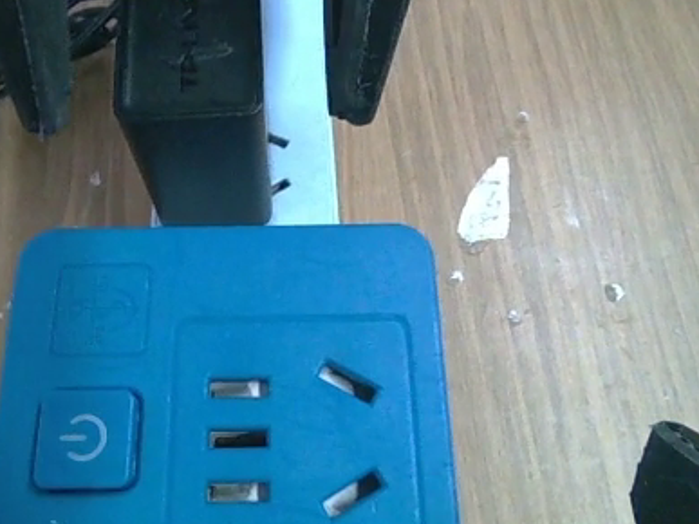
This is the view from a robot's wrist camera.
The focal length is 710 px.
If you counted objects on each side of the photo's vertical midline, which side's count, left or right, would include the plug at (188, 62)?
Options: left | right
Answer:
left
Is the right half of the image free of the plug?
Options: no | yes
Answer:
yes
